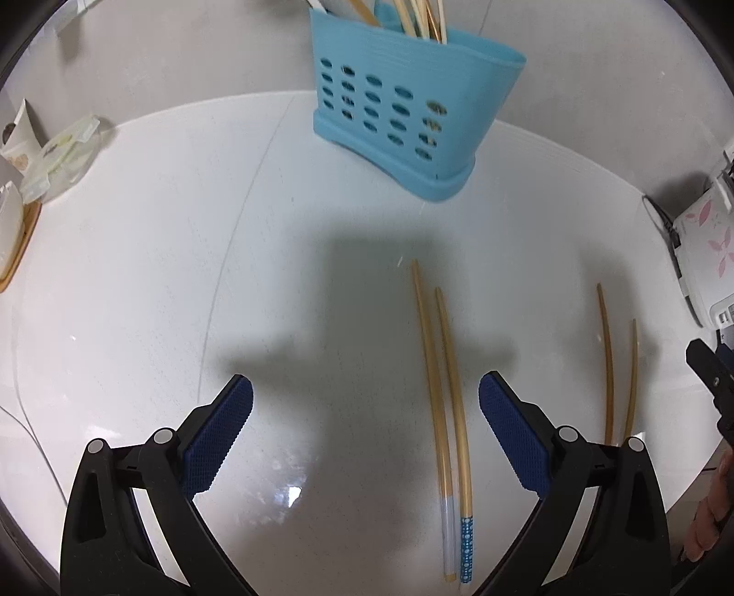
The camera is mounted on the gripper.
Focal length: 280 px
In this image, the depth of the blue perforated utensil holder at <408, 115> is roughly 166 millimeters.
In this image, the depth of pixel <345, 250> is roughly 198 millimeters.
In this image, the depth of pixel <436, 532> is roughly 135 millimeters.
In this image, the depth of pixel <533, 134> is roughly 285 millimeters.
In this image, the depth of pixel <525, 252> is roughly 214 millimeters.
In this image, the depth of pixel <588, 318> is roughly 198 millimeters.
